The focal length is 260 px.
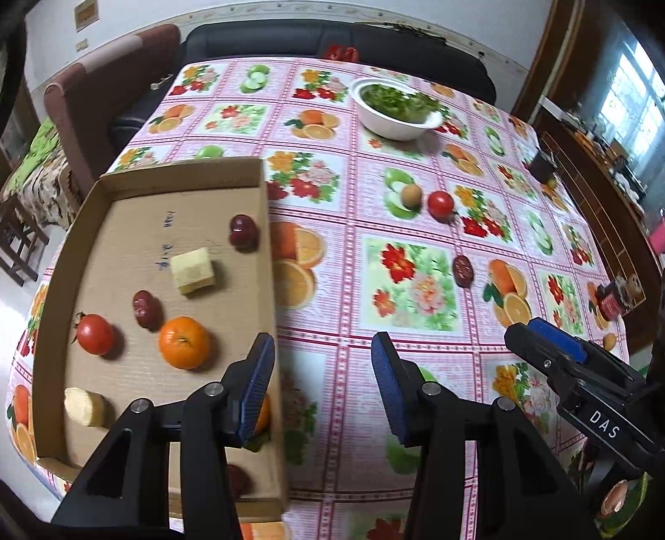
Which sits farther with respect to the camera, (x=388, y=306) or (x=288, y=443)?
(x=388, y=306)

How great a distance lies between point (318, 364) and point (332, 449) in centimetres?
6.4

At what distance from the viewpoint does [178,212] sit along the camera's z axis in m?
0.229

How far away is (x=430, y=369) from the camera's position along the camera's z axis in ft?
0.625

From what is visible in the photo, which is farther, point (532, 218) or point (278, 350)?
point (532, 218)

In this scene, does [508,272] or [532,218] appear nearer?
[508,272]

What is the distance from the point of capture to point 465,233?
27.7 centimetres

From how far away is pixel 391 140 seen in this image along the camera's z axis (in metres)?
0.353

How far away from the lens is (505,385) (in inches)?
7.33

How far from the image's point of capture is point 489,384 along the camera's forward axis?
18.6 cm

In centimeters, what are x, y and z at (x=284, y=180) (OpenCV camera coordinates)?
(-5.3, -10.1, 27.9)

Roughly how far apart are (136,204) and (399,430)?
0.312 meters

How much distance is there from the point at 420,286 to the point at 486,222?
15.8 centimetres

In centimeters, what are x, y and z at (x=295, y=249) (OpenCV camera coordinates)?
(-3.3, -1.8, 23.2)

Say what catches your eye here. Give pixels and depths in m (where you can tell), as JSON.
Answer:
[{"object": "cardboard box", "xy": [267, 256], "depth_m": 0.181}, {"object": "pale yellow chunk", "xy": [192, 271], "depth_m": 0.173}, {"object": "tomato", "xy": [93, 334]}]

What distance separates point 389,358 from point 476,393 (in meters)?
0.151

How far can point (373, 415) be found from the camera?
167 mm

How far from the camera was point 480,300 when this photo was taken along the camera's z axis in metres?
0.232
